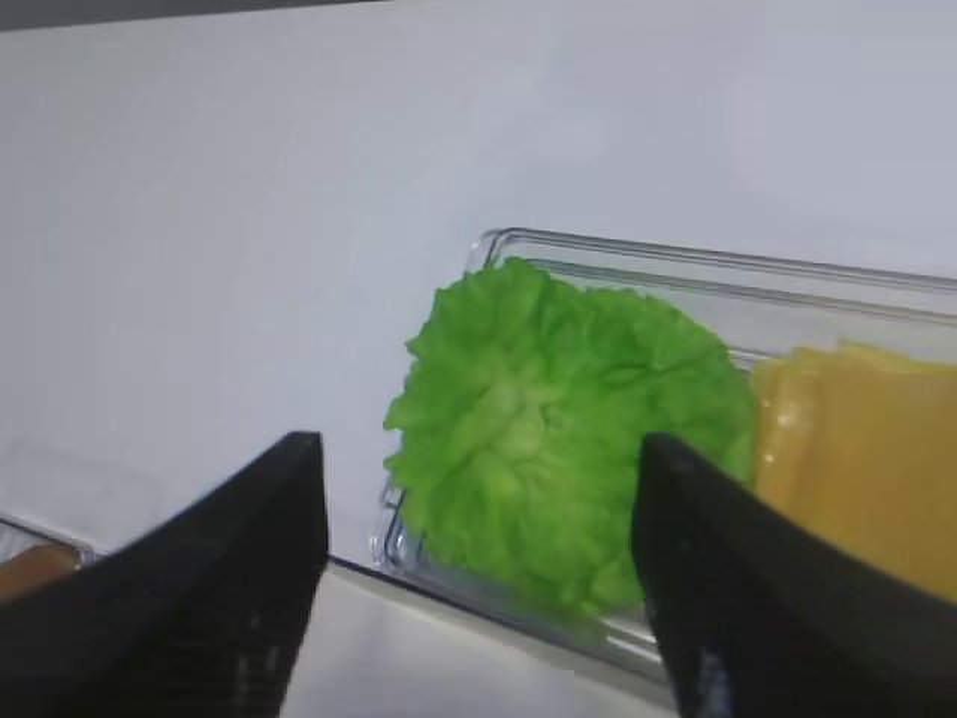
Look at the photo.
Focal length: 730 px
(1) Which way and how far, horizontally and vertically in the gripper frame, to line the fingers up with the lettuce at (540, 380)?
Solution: 2 cm to the right, then 5 cm down.
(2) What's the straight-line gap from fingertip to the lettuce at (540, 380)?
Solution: Around 15 cm.
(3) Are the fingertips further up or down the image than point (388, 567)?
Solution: Up.
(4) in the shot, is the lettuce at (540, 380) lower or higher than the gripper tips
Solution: Higher.
